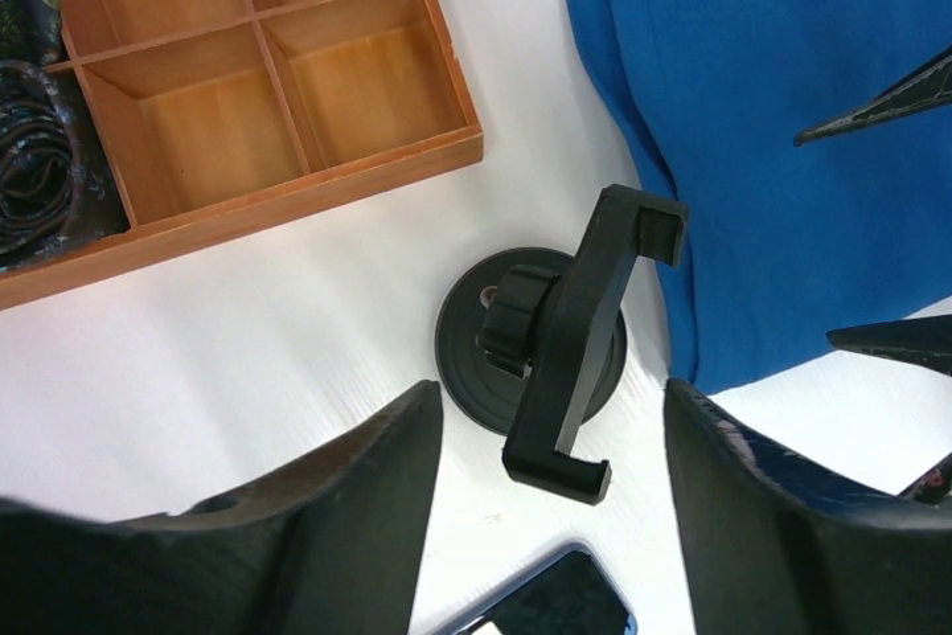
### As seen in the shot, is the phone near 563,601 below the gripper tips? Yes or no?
Yes.

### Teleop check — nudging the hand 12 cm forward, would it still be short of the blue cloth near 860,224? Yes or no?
yes

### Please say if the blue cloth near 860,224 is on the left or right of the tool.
Should be right.

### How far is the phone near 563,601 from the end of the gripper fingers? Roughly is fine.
Estimated at 24 cm.

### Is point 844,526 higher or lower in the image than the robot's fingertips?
Point 844,526 is lower in the image.

